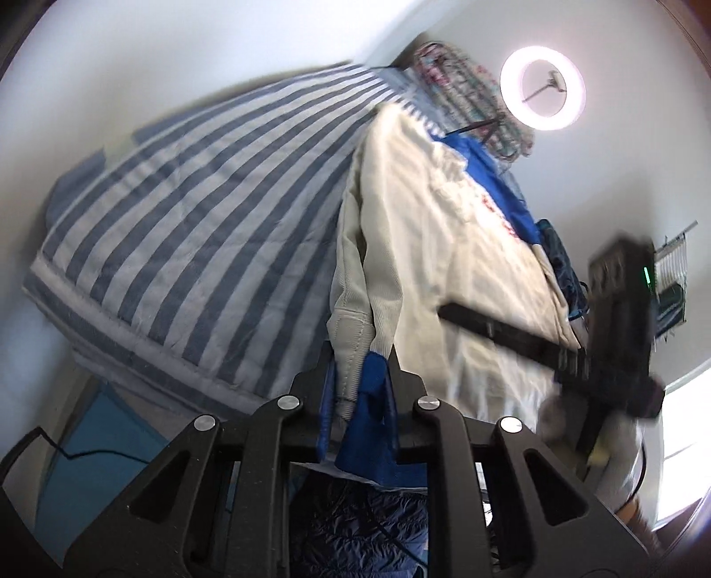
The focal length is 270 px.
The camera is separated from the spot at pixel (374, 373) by 0.10 meters.
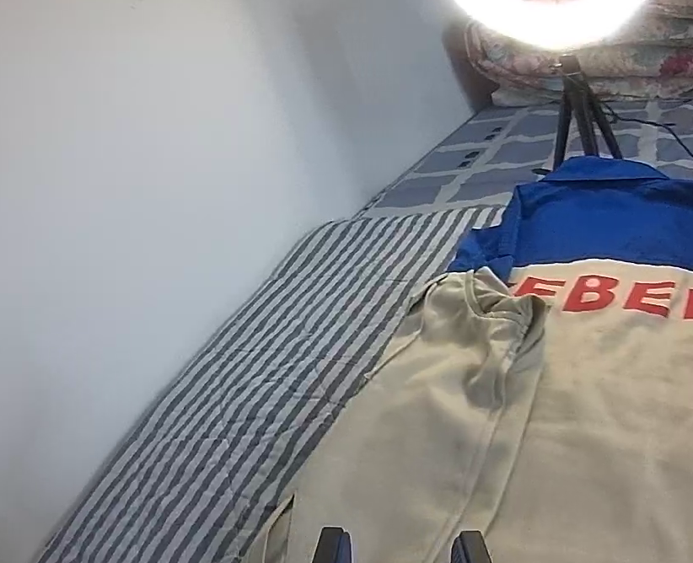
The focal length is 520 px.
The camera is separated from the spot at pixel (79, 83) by 0.52 meters.
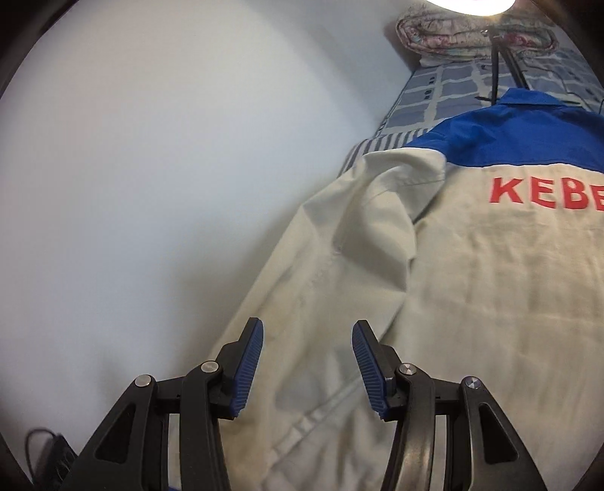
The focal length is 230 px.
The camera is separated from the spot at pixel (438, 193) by 0.25 meters.
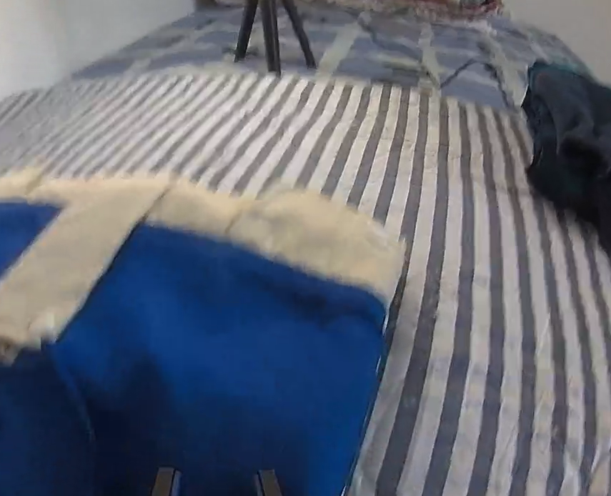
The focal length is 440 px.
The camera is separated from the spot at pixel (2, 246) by 0.21 meters.
